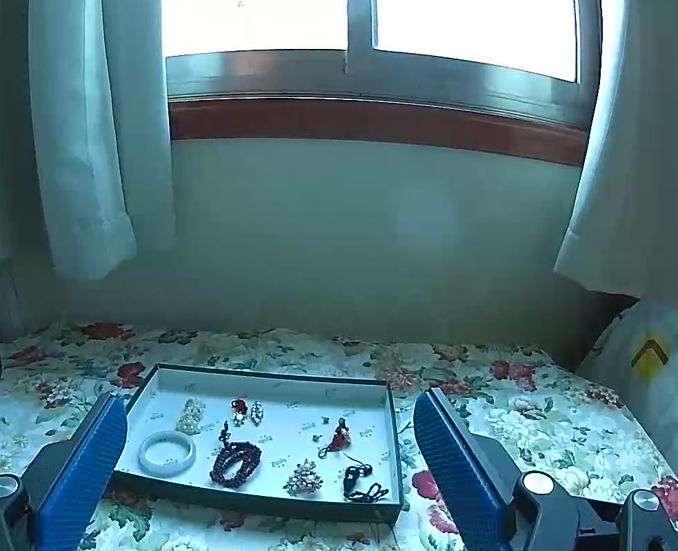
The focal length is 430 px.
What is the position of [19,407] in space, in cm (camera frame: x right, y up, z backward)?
(-45.1, -19.1, -45.9)

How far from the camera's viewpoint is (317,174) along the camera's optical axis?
717 millimetres

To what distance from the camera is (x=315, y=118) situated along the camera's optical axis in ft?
2.230

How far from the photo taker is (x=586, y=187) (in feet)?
1.912

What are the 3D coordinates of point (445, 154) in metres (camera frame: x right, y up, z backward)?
(0.193, 0.211, -0.713)

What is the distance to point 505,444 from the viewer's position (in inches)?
19.39

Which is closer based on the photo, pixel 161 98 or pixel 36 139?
pixel 36 139

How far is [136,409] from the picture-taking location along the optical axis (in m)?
0.484

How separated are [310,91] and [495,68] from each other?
387mm

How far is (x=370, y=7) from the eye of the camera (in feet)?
2.301

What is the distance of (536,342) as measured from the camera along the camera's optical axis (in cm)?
84.7

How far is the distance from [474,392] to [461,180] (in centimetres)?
36.5

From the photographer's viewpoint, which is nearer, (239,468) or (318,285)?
(239,468)

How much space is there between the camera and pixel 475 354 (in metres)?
0.735

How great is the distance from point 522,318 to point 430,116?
17.53 inches

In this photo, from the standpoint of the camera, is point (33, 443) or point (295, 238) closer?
point (33, 443)

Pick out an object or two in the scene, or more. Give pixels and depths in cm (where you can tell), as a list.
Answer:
- pale jade bangle (166, 452)
- dark bead bracelet (235, 463)
- red tassel charm (340, 436): 49.7 cm
- gold brooch (304, 476): 43.0 cm
- dark-rimmed white tray (266, 498): 36.4 cm

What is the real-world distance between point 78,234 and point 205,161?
0.263 metres
